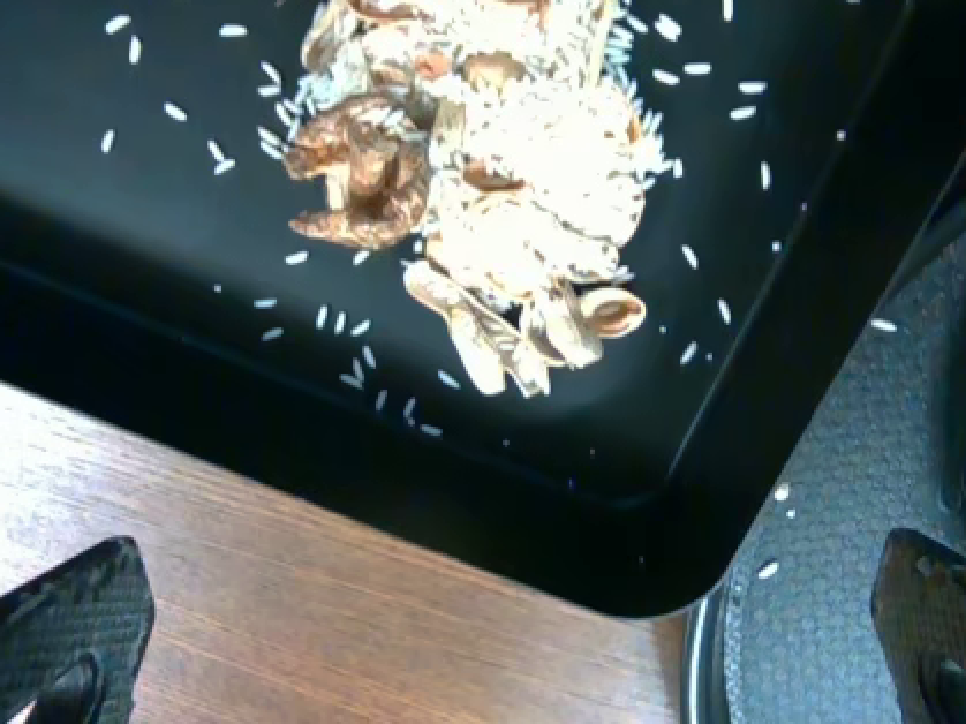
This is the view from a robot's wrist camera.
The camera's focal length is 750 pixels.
<question>Along the approach direction, how far must the gripper still advance to reach the food scraps @ (469, 148)? Tell me briefly.</question>
<answer>Roughly 11.1 cm.</answer>
<question>Find the gripper-frame vertical offset from the pointing axis to the food scraps @ (469, 148). Tell me briefly.</question>
<answer>Moving 2.7 cm up aligns it.</answer>
<question>Need the left-right offset of the rectangular tray @ (33, 194) wrt the fingertips. Tell me briefly.</question>
<answer>About 13.6 cm left, I think.</answer>
<question>Gripper needs to go left or right to reach the food scraps @ (469, 148)? Tell me briefly.</question>
<answer>I'd say left.</answer>
<question>What's the forward offset of the rectangular tray @ (33, 194) from the fingertips along the tool axis? Tell me briefly.</question>
<answer>I'd say 13.0 cm.</answer>
<question>If I want the jaws centered on the rectangular tray @ (33, 194) vertically in the wrist view, how far up or down do I go? Tell me briefly.</question>
<answer>Moving 1.0 cm up aligns it.</answer>
